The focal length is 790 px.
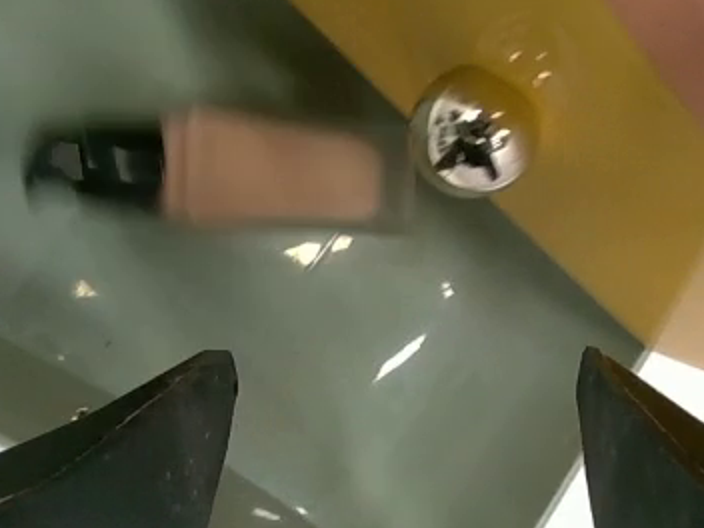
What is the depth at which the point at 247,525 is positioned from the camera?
20.4 cm

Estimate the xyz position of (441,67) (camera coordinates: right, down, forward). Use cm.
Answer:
(1.6, -3.6, 14.3)

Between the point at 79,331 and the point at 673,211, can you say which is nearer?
the point at 673,211

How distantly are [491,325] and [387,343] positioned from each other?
3.9 cm

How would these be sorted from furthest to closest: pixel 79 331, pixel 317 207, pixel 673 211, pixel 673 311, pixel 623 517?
pixel 79 331
pixel 317 207
pixel 673 311
pixel 673 211
pixel 623 517

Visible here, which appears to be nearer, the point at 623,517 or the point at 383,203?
the point at 623,517

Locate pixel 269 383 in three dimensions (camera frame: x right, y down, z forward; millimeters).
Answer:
(-28, 40, 269)

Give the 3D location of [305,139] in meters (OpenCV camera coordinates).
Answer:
(-0.012, -0.033, 0.210)

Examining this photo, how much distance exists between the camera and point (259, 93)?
0.241 m

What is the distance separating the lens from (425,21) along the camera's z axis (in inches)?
5.26

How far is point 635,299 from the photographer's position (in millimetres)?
176

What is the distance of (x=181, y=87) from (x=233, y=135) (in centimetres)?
5.3

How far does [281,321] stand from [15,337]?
8.0 centimetres

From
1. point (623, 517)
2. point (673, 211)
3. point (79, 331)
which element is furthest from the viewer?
point (79, 331)

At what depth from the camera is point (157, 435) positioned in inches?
4.48

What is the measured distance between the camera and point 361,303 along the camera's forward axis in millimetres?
274

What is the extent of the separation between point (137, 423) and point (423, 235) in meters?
0.163

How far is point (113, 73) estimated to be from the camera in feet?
0.783

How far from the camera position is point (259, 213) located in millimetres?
212

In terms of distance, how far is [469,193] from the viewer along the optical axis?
0.449 feet

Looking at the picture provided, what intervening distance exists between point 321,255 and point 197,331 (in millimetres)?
47

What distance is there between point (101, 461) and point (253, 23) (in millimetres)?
160

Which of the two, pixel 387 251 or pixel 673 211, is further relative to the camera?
pixel 387 251
